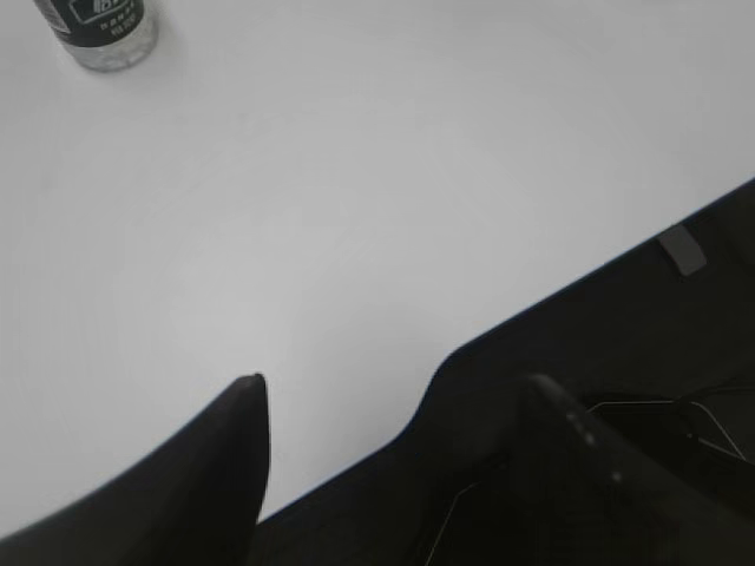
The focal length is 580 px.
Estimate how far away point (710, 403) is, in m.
1.074
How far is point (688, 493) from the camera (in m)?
0.076
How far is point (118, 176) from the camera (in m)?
0.356
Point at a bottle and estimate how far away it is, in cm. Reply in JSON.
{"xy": [109, 35], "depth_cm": 35.7}
